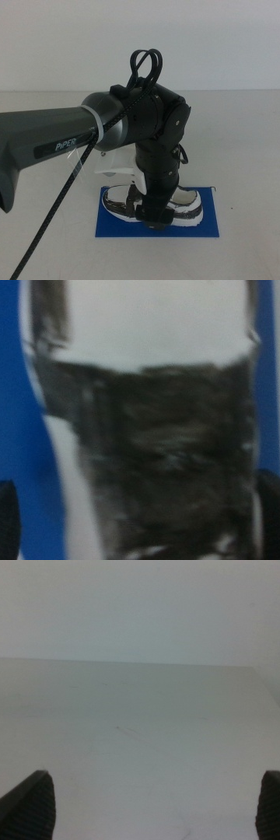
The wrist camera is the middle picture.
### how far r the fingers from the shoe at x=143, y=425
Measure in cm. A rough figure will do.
Around 4cm

